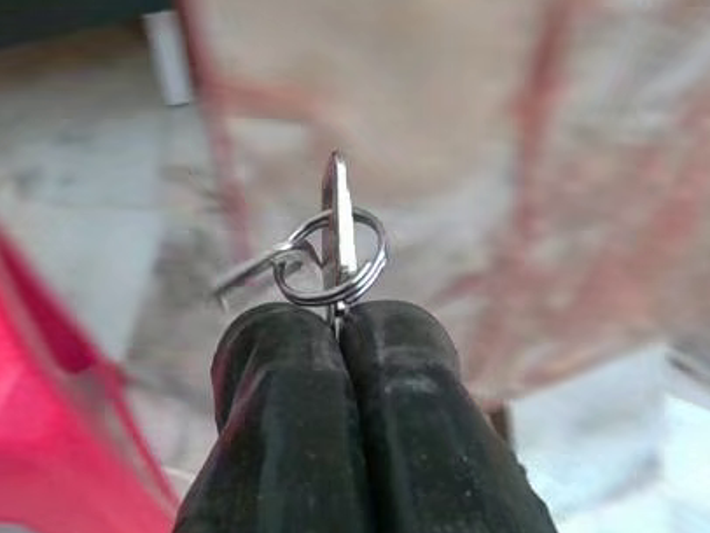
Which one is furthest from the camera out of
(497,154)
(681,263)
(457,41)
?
(681,263)

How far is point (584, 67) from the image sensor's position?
0.314m

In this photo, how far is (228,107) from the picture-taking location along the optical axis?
24.8 cm

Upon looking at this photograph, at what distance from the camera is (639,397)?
84.2cm

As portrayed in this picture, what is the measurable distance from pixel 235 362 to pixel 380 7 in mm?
194

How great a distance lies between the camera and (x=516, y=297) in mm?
436

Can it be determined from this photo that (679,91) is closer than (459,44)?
No

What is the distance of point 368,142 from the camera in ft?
0.946

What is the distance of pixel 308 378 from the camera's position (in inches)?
2.75

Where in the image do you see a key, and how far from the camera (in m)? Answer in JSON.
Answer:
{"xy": [336, 256], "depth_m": 0.104}

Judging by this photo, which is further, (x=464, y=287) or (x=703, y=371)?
(x=703, y=371)

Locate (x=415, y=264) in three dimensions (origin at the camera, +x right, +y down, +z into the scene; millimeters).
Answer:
(29, 0, 362)

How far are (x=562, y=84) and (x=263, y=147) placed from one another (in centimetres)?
13.7

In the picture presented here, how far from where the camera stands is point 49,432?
343 mm

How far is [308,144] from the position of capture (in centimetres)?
27.4

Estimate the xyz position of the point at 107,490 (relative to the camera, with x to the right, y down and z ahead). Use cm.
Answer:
(-15.0, 13.5, 40.3)

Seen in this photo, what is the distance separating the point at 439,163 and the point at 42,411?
0.229 metres

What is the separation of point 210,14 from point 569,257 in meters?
0.280
